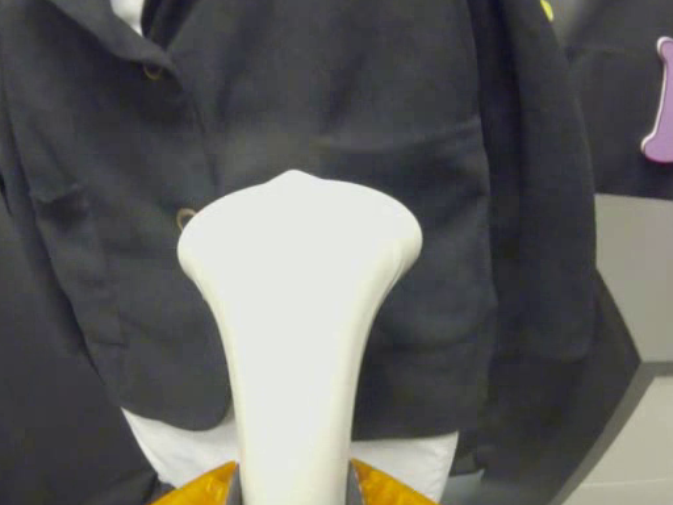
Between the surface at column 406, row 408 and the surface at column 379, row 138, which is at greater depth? the surface at column 406, row 408
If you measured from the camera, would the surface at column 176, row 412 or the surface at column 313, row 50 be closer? the surface at column 313, row 50
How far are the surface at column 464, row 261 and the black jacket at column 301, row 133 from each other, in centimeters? 11.8 cm
